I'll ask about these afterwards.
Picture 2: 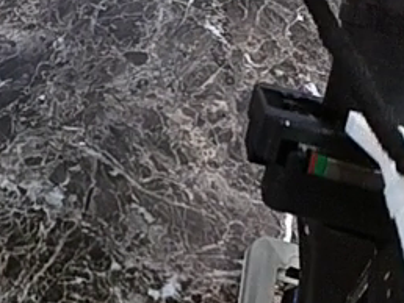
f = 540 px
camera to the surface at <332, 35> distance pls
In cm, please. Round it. Roughly 14 centimetres.
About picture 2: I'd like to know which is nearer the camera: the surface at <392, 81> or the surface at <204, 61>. The surface at <392, 81>.
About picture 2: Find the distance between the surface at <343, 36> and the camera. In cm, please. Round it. Roughly 14 centimetres.
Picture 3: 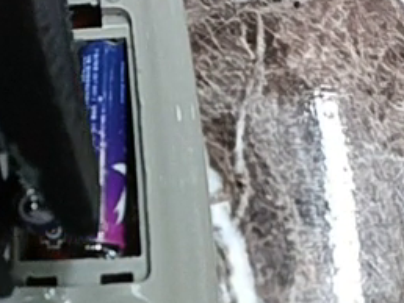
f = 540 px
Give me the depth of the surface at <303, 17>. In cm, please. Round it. Roughly 14 centimetres.
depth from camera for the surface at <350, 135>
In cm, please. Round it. Roughly 12 centimetres.
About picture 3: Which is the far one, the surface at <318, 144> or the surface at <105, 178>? The surface at <318, 144>.
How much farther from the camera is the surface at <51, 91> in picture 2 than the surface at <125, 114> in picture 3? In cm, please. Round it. 23 centimetres.
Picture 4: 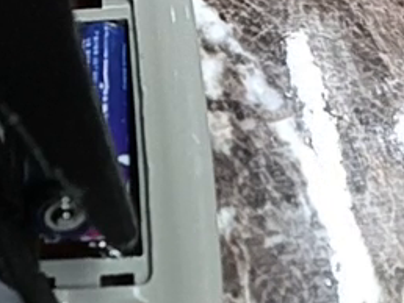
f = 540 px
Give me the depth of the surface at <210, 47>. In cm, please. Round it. Roughly 12 centimetres.
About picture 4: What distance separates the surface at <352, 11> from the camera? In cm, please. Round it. Roughly 13 centimetres.
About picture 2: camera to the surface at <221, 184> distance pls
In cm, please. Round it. Roughly 32 centimetres.
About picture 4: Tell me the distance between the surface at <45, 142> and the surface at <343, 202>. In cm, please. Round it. Roughly 8 centimetres.
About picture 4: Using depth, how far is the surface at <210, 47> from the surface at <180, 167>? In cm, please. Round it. Roughly 4 centimetres.
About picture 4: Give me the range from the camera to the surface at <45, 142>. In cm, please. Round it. Roughly 5 centimetres.
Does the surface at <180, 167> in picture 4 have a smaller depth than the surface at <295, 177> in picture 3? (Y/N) Y.
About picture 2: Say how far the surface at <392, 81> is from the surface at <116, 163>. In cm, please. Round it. Roughly 19 centimetres.
